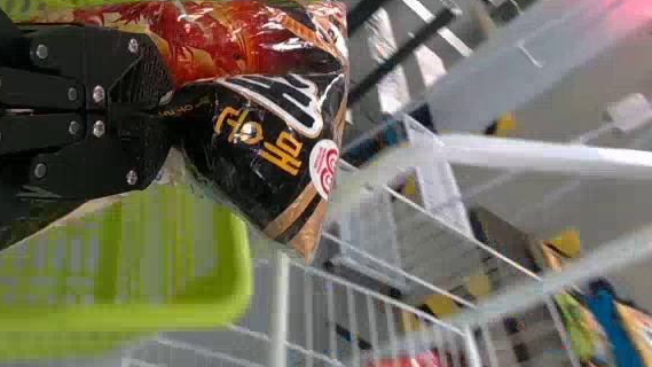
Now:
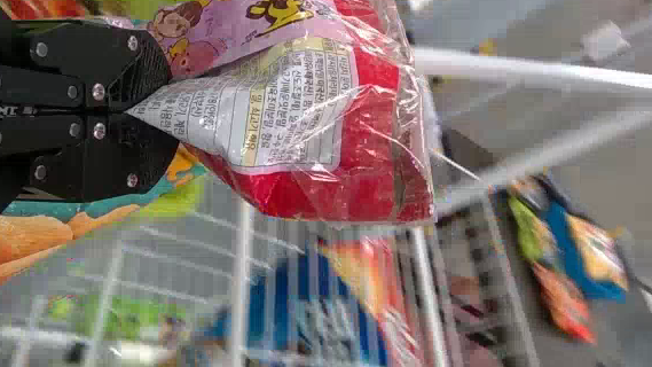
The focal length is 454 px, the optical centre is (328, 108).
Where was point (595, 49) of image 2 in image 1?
[622, 121]
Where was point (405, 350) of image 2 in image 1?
out of view
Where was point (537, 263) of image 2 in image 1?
[591, 362]
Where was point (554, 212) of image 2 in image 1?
[600, 300]
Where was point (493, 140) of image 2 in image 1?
[525, 219]
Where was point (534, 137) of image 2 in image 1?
[566, 214]
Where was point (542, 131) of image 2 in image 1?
[575, 207]
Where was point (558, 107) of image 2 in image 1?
[590, 182]
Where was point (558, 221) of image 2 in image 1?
[606, 311]
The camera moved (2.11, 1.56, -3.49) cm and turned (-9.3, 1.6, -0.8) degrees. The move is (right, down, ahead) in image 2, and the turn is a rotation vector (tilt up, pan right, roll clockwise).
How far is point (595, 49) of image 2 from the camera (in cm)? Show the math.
In image 1: (622, 121)
Lens distortion: small
Corrected for the turn = (622, 121) rotated by (9.3, -1.6, 0.8) degrees = (607, 51)
Disparity in x = 607 - 595 = 12 px
Pixels from centre = 607 - 328 = 279 px
Depth = (focal length * move right - pixels from centre * move ahead) / disparity = (454 * 2.11 - 279 * (-3.49)) / 12 = (957.94 - (-973.71)) / 12 = 1931.65 / 12 = 161.0 cm
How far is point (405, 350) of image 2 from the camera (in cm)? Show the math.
In image 1: out of view, so can't triangulate
Depth ≈ 44.6 cm
